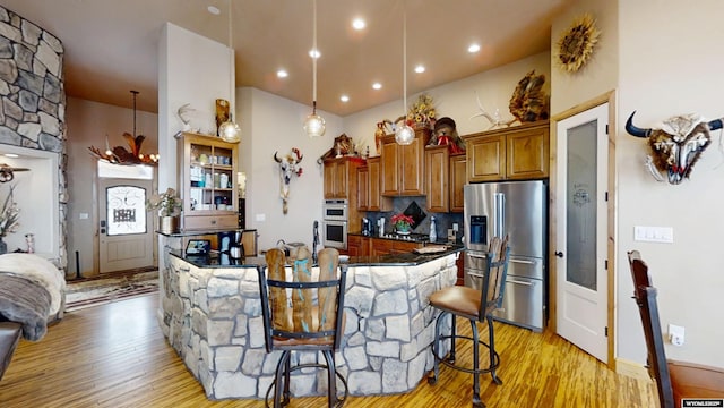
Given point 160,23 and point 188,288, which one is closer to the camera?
point 188,288

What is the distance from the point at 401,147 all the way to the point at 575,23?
2.75 metres

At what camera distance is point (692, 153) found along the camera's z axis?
223 cm

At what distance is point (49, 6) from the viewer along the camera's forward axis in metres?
3.24

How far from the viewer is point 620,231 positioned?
104 inches

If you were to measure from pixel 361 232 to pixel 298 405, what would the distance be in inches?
155

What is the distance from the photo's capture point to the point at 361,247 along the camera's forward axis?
5.57 m

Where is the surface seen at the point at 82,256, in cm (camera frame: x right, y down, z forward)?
(-574, 108, 618)

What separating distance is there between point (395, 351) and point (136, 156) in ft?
19.7

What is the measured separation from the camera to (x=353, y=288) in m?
2.32

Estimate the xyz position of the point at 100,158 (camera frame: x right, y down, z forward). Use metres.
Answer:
(-5.02, -0.88, 5.78)

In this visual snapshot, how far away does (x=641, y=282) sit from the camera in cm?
136

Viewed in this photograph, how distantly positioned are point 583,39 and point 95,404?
5159mm

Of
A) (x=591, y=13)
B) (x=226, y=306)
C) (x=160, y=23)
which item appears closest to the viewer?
(x=226, y=306)

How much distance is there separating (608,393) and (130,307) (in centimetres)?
555

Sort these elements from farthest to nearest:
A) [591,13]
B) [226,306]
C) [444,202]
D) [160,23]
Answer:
[444,202] > [160,23] > [591,13] > [226,306]

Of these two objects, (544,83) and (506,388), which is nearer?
(506,388)

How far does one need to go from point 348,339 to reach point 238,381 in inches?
34.1

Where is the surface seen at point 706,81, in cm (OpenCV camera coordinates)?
(259, -92, 227)

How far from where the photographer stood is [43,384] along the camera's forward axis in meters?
2.43

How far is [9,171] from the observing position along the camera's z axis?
3.70 meters

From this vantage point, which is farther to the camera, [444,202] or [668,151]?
[444,202]

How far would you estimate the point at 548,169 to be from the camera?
11.4 feet
